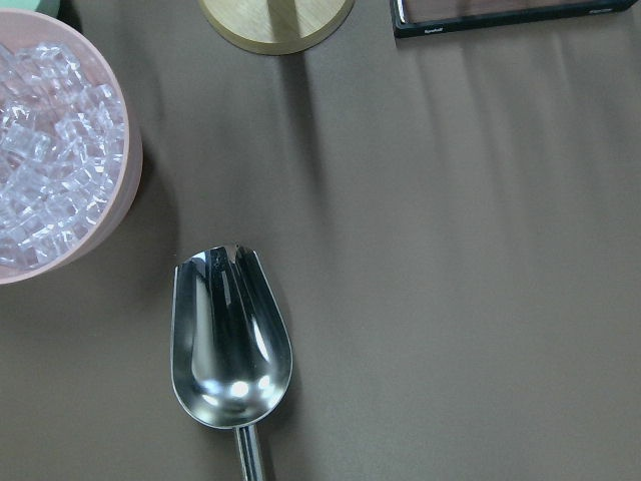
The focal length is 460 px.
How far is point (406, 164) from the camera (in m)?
0.41
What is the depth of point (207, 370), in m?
0.37
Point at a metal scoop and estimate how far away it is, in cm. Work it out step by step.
Pixel: (233, 346)
Endpoints: (171, 363), (292, 363)
Size in the image = 292 - 171 = 121 px
Real size ~ 9.8 cm
Distance from the camera = focal length * real size / size in the image = 460 * 9.8 / 121 = 37.3 cm
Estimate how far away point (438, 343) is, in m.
0.40
